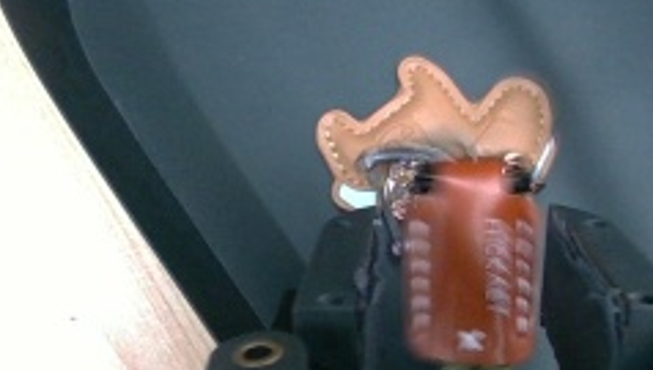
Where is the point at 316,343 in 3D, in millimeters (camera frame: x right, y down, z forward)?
(-1, 20, 75)

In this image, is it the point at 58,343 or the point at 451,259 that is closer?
the point at 451,259

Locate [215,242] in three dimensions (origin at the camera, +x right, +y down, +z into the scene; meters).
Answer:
(-0.027, 0.015, 0.154)

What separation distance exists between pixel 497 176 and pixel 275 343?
0.05m

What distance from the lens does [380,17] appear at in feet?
0.50

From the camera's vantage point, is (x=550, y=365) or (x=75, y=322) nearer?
(x=550, y=365)

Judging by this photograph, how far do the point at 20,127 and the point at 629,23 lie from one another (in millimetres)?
157

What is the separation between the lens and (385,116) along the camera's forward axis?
149 millimetres

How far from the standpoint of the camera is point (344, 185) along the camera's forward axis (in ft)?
0.48

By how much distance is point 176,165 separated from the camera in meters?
0.16

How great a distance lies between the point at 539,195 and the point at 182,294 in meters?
0.09

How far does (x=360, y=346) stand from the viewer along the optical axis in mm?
74

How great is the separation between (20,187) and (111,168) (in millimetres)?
24

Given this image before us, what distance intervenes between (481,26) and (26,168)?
0.396ft

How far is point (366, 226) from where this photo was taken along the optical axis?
0.321 feet

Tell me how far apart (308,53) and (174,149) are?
4.2 centimetres

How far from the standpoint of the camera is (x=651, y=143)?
5.53 inches

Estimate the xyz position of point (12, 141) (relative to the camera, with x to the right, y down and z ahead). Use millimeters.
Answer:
(-78, -11, 164)

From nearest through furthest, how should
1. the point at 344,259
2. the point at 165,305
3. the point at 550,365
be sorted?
the point at 344,259, the point at 550,365, the point at 165,305

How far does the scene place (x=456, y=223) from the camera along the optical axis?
96 mm

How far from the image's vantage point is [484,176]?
0.10 metres

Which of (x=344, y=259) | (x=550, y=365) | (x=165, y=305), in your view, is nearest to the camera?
(x=344, y=259)

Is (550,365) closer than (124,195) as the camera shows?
Yes
